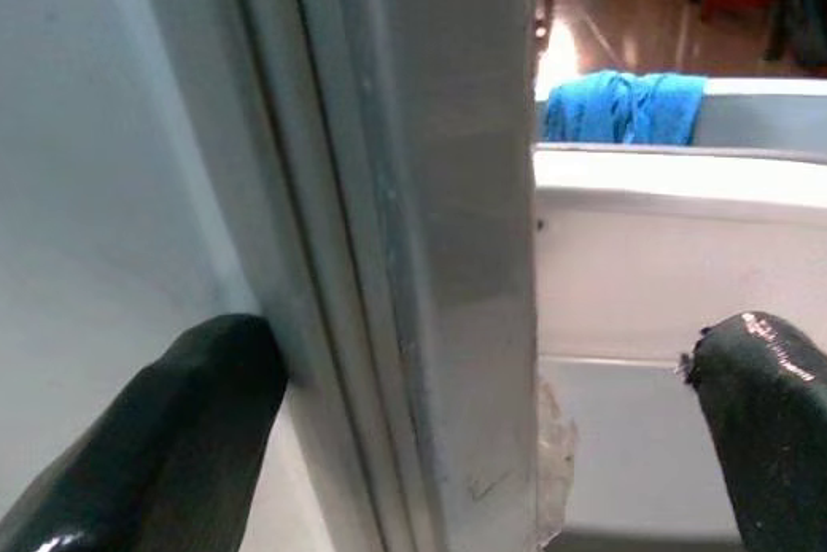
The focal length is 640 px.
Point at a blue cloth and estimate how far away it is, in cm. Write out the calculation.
Position in the image: (608, 107)
Edges: (548, 105), (698, 110)
Apparent size = sqrt((698 - 548)^2 + (110 - 105)^2) = 150 px
Real size: about 12.5 cm
Distance = focal length * real size / apparent size = 640 * 12.5 / 150 = 53.3 cm
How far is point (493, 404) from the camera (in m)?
0.10
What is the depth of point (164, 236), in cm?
9.0
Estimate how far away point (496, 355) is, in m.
0.10
